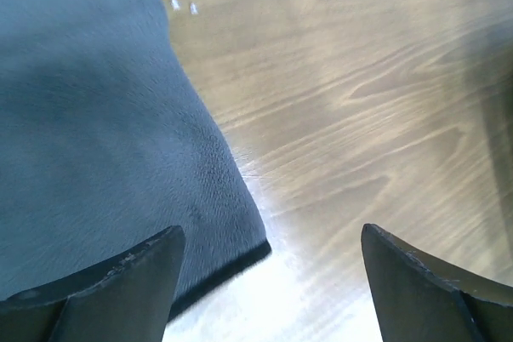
Prompt: Dragging a cursor across the photo from the left edge to the right edge, which would it pass first, the small white scrap at [174, 2] or the dark hem at [253, 255]?
Response: the small white scrap

Prompt: In a frame centered on the dark hem at [253, 255] with image x pointing right, is the x coordinate of the small white scrap at [174, 2] negative or positive?
Response: negative

